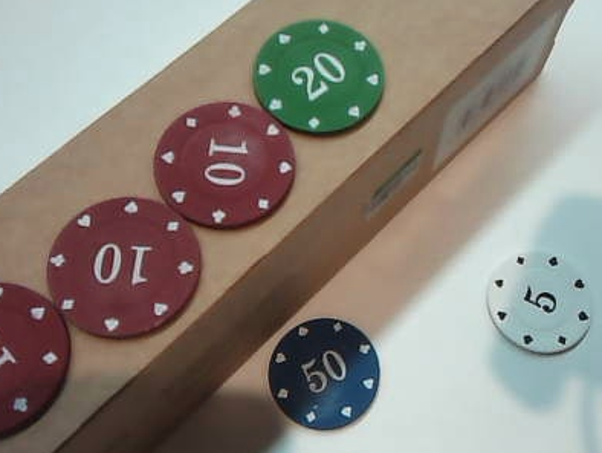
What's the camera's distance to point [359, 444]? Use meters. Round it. 0.23 m
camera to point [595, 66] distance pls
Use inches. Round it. 11 in
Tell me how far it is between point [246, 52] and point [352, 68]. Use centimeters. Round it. 3 cm
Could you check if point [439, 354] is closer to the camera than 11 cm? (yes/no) no
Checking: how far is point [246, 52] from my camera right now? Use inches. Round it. 8 in
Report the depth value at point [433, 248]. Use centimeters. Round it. 26 cm
